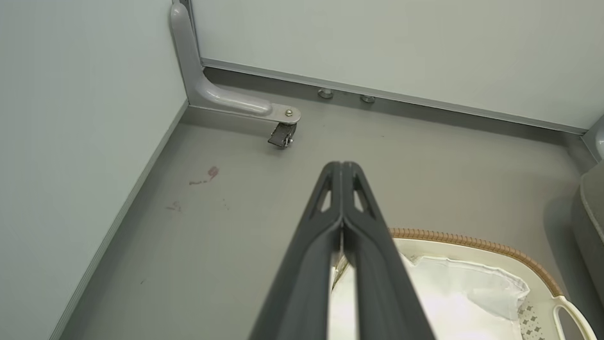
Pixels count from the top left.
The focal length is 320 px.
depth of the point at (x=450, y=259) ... 408 mm
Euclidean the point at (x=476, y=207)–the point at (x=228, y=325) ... 497 mm
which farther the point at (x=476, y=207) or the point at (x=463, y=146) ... the point at (x=463, y=146)
